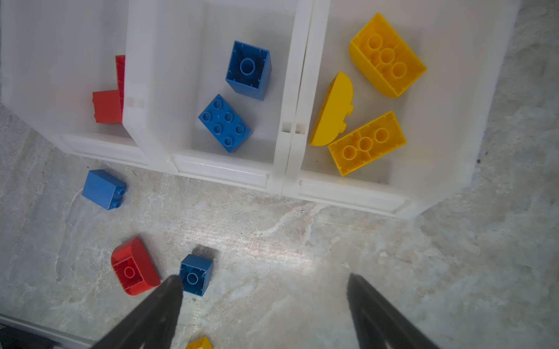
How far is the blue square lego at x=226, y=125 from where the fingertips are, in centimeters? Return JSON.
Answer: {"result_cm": 15.1}
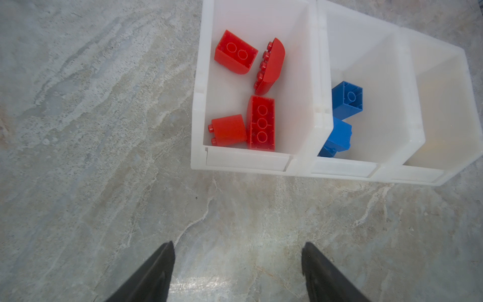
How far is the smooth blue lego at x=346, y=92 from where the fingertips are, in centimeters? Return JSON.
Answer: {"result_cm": 23.2}
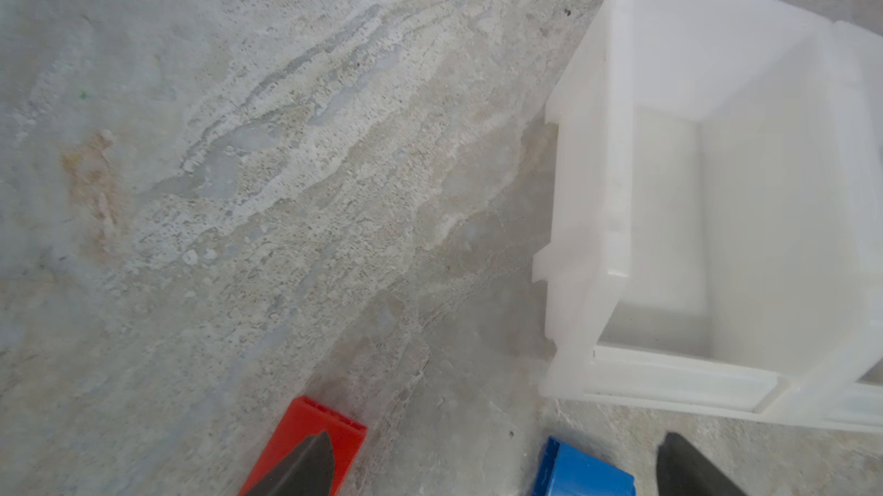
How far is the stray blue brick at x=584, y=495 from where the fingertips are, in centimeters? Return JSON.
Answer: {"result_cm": 9.0}
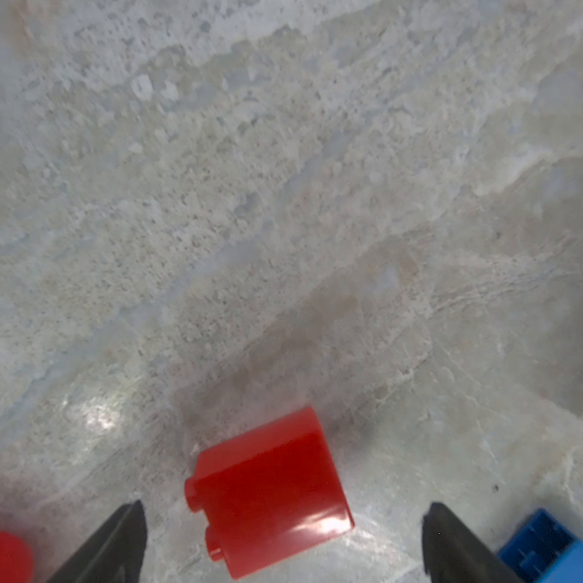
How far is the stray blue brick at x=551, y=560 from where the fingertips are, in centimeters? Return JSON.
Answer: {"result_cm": 9.2}
